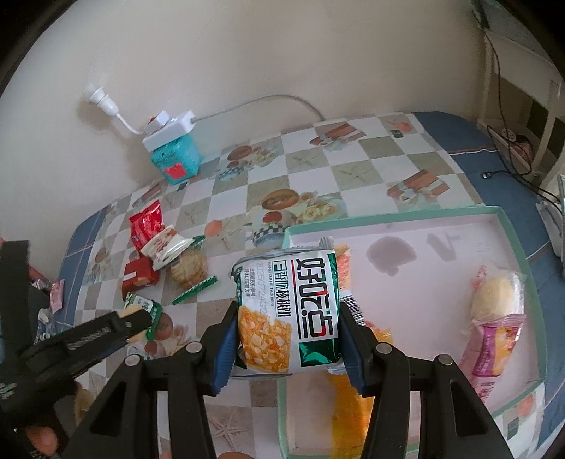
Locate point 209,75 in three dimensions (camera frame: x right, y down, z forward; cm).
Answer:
(-14.1, -32.0, 28.6)

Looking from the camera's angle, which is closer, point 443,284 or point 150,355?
point 443,284

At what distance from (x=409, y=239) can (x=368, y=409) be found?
7.20 inches

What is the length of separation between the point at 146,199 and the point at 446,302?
0.570 m

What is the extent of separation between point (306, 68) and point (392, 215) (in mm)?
322

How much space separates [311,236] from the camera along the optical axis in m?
0.240

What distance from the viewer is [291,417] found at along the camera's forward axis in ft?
0.515

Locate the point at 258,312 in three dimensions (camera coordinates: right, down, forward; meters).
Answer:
(-0.013, 0.028, 0.094)

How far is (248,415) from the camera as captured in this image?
166 mm

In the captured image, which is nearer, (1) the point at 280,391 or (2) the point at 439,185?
(1) the point at 280,391

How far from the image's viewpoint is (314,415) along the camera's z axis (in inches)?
6.05

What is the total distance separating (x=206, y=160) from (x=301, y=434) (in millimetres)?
494

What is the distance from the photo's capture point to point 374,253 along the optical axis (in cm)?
22.3

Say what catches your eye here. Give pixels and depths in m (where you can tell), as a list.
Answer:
- biscuit packet [288, 311]: 0.094 m
- tray [516, 247]

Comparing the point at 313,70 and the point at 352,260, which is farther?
the point at 313,70

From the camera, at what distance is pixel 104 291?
30.4 cm

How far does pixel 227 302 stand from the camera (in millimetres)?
238

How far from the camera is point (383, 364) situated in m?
0.066
